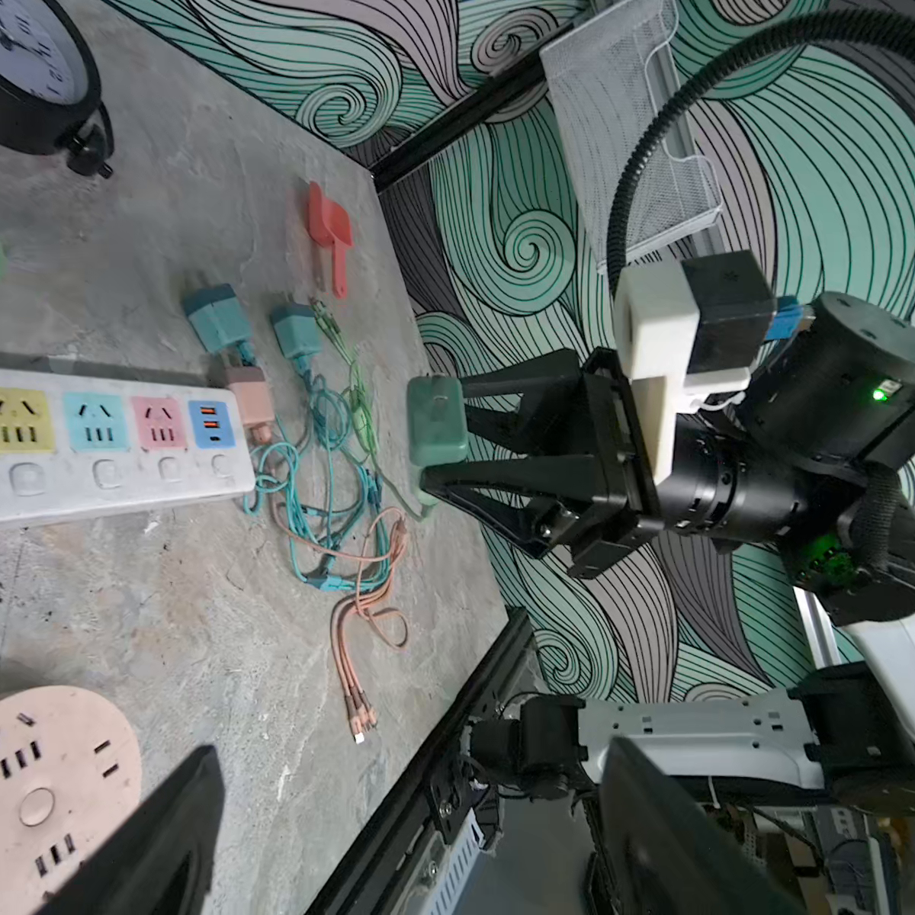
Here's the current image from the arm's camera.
Turn this picture through a half turn: is the black clock then on the left or right of it?
Answer: right
Tearing strips off a print of this image starting at its bottom, which of the power strip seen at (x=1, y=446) or the black clock is torn away first?
Answer: the power strip
